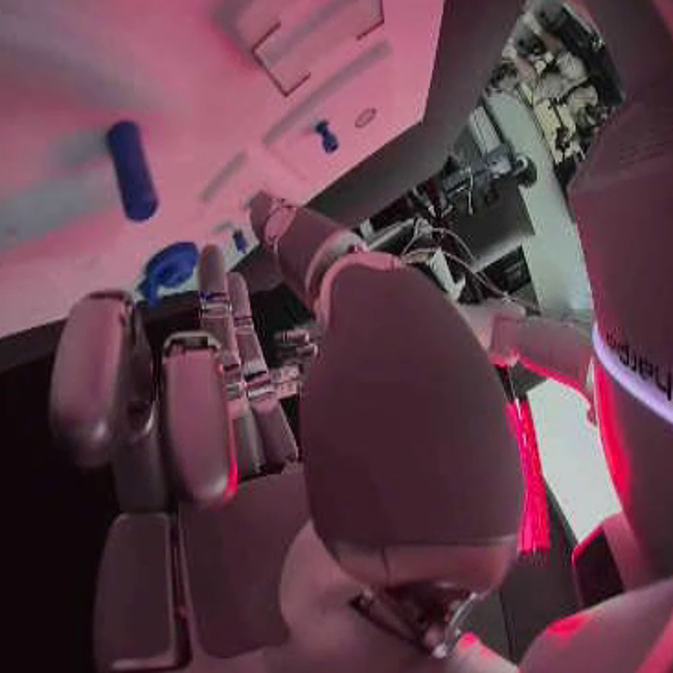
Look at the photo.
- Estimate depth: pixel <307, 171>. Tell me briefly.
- 24.2 centimeters or so.
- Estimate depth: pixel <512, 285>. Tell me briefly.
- 260.5 centimeters or so.
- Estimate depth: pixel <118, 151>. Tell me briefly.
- 7.1 centimeters or so.
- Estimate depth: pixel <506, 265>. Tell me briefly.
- 257.4 centimeters or so.
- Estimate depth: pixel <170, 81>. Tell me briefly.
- 7.6 centimeters or so.
